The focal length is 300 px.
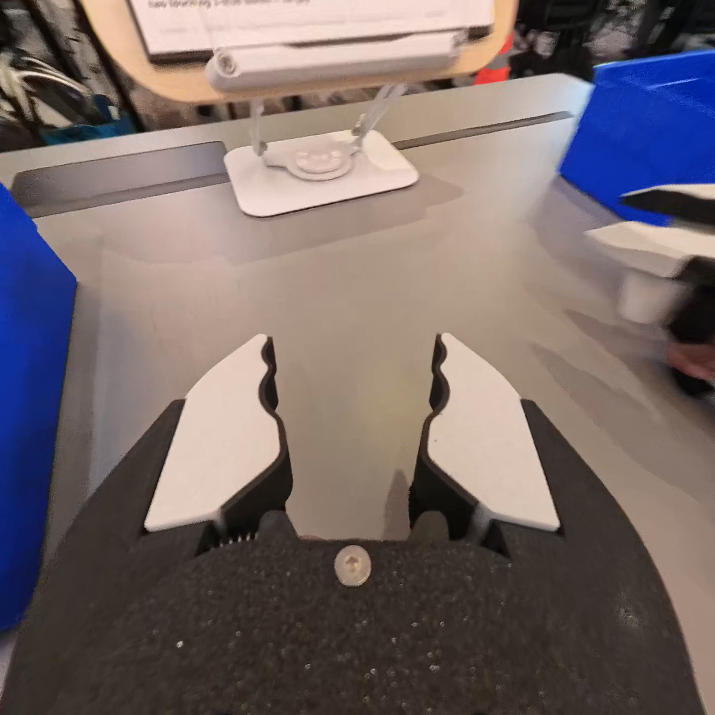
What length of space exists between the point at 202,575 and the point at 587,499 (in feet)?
0.244

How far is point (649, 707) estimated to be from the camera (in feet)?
0.127

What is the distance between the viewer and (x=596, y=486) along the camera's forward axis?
2.56 inches

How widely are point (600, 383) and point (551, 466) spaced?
0.719 ft

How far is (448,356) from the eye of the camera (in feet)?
0.351

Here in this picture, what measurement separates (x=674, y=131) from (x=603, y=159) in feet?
0.222

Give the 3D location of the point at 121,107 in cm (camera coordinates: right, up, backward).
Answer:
(-123.2, 130.2, -156.4)

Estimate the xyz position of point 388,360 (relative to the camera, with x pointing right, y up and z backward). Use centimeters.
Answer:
(2.5, -0.3, -24.2)

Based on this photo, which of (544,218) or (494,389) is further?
(544,218)

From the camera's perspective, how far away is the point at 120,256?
303 mm

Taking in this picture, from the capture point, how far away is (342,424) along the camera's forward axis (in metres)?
0.214

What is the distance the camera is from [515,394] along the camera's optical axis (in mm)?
90

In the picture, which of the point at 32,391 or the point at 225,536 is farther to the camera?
the point at 32,391

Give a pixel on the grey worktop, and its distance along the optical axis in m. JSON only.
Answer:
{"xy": [348, 294], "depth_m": 0.280}

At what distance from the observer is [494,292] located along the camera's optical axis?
0.284 meters

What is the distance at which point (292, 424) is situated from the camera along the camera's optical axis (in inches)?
8.39

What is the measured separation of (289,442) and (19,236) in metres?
0.245
